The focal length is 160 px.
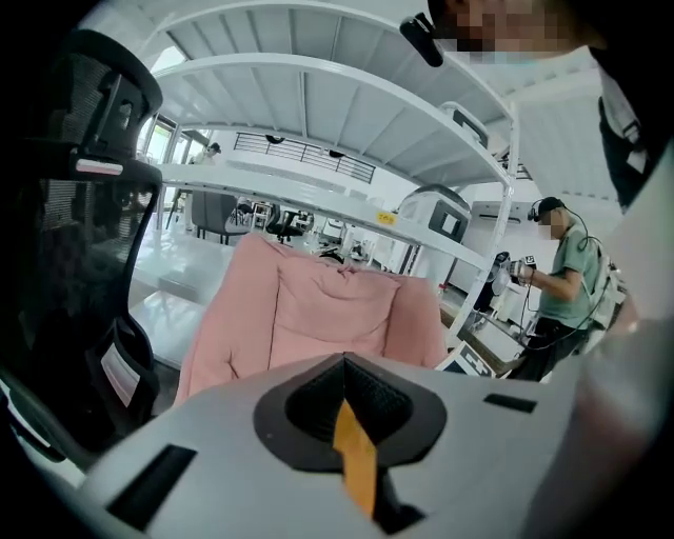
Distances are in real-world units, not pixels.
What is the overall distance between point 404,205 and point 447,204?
19.9 centimetres

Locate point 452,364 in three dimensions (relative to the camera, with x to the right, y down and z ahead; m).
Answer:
(0.118, 0.098, 0.131)

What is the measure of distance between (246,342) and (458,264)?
16.349 ft

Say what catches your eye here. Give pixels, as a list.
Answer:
- person [558, 284]

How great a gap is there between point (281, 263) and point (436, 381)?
0.419m

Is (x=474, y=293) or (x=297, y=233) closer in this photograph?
(x=474, y=293)

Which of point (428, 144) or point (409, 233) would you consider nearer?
point (409, 233)

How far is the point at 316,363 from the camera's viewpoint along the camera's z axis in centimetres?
9.2

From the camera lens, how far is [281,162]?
465.3 centimetres

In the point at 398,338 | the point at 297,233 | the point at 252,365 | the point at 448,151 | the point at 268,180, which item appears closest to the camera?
the point at 252,365

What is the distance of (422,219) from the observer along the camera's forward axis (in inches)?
24.44

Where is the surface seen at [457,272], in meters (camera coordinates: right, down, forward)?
(3.287, 0.033, 3.840)

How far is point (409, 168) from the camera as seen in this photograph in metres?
0.851

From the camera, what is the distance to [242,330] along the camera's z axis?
0.974ft

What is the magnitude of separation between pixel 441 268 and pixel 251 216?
472.8cm

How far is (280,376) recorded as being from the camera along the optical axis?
7.5 cm

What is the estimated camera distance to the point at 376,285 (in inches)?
18.90

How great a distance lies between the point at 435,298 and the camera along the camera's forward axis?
0.482m
